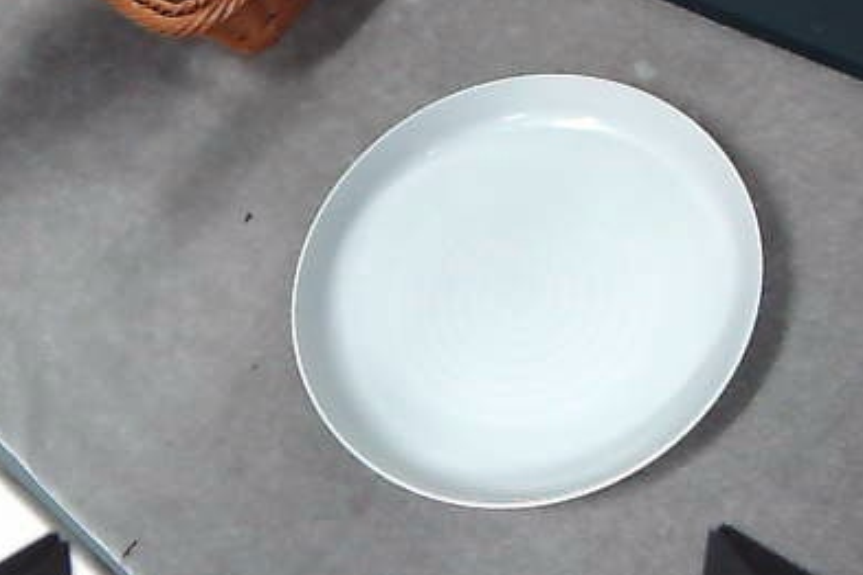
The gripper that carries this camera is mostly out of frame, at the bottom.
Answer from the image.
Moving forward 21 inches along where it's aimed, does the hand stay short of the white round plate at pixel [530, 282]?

No

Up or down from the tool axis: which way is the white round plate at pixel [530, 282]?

Down

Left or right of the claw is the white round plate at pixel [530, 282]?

Right

